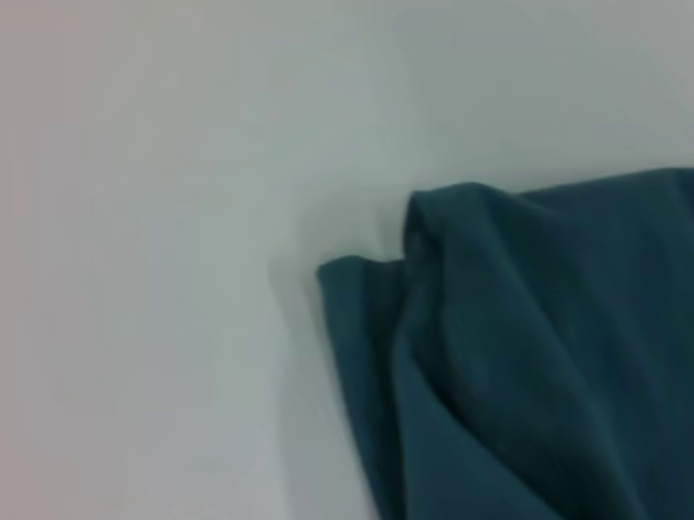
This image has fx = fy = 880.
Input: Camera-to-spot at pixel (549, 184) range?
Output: 11.2 in.
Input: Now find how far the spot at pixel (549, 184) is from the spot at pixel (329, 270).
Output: Around 3.4 in, point to point.
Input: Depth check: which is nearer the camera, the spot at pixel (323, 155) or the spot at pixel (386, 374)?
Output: The closer one is the spot at pixel (386, 374).
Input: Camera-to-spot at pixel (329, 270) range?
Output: I'd estimate 9.5 in.
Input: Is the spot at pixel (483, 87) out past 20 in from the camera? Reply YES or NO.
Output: NO
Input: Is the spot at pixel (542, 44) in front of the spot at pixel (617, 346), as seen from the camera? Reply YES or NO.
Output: NO
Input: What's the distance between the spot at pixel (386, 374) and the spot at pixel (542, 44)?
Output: About 5.8 in apart.
